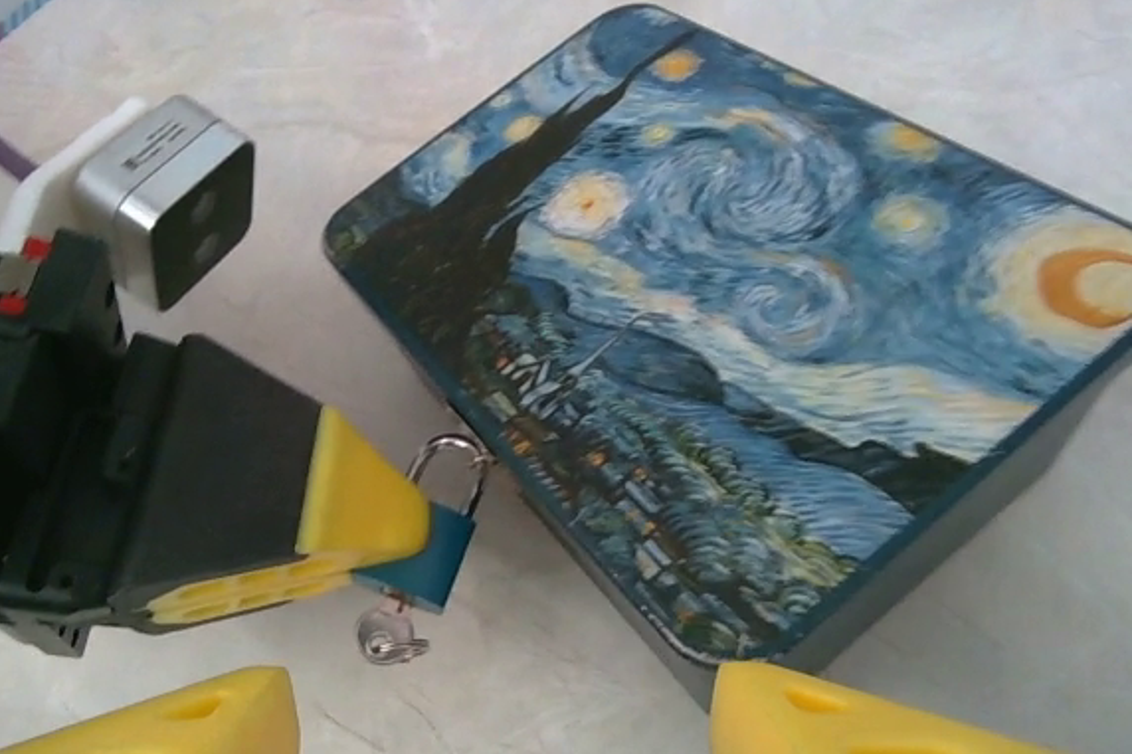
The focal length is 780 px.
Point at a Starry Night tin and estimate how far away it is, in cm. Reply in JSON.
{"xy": [794, 331], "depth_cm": 16.8}
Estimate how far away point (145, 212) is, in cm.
18.3
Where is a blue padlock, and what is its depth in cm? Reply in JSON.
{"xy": [442, 551], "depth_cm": 19.4}
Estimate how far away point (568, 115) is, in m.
0.226
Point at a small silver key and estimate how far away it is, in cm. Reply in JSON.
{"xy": [386, 634], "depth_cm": 23.9}
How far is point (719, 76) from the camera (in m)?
0.215
